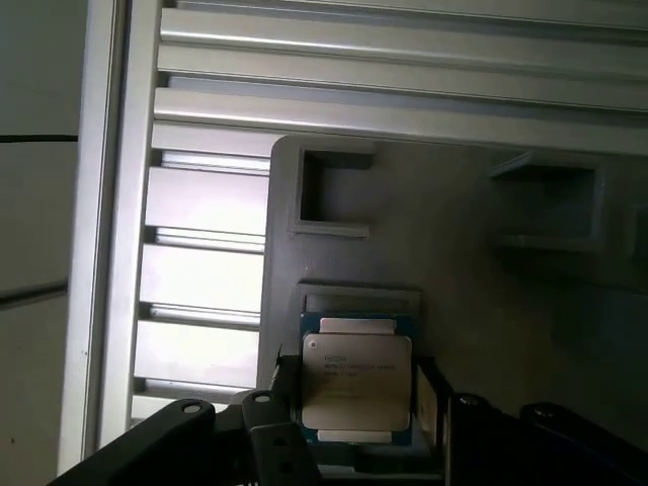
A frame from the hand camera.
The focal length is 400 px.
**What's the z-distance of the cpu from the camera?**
Its depth is about 15.5 cm.

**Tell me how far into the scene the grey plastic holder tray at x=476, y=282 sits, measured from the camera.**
19.7 cm, roughly.

